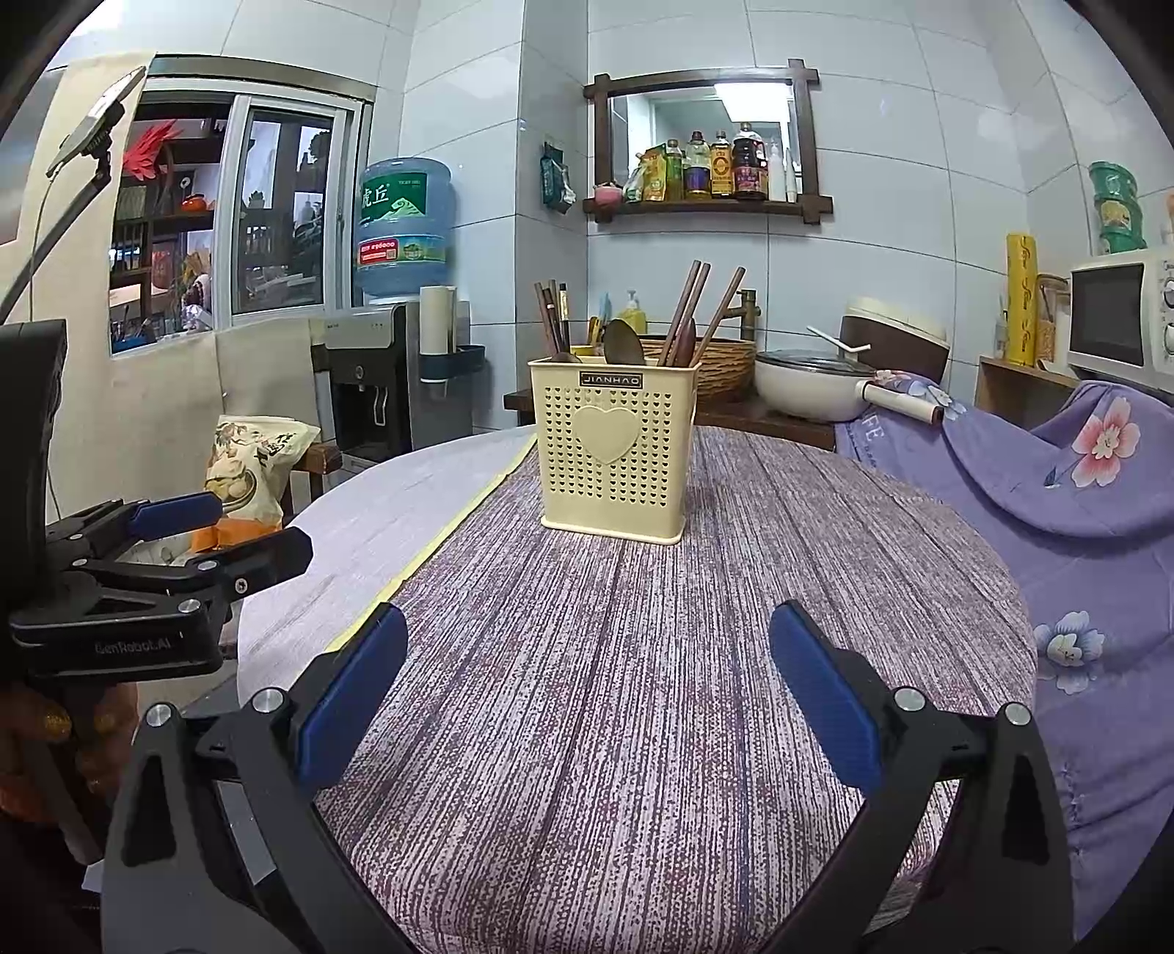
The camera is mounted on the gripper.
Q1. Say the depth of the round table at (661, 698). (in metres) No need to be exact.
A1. 0.22

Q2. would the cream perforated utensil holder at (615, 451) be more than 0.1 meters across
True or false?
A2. True.

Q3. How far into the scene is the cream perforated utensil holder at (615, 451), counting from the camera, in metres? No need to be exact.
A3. 0.38

